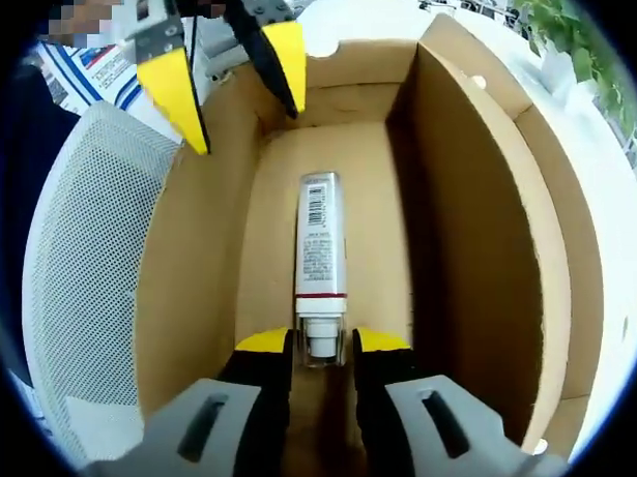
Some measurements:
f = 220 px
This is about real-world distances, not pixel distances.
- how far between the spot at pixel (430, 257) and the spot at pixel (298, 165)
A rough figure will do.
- 13 centimetres
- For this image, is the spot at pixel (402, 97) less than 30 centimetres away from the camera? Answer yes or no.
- yes
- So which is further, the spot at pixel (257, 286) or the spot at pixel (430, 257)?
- the spot at pixel (257, 286)
